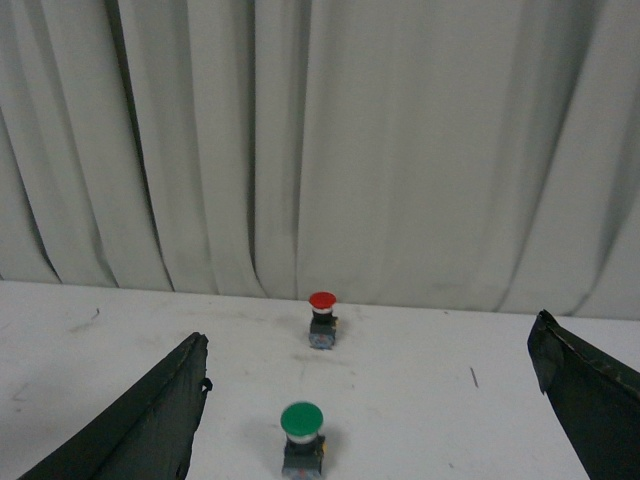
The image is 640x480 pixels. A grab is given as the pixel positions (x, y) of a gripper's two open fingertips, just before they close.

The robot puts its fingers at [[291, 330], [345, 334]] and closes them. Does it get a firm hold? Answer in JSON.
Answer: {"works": false, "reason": "misses"}

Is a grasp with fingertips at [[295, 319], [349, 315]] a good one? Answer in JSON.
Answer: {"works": true}

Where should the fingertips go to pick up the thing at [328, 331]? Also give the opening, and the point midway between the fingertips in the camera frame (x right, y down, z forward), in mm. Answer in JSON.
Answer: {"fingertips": [[303, 324], [340, 309]], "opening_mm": 64, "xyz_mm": [3, 101, 561]}

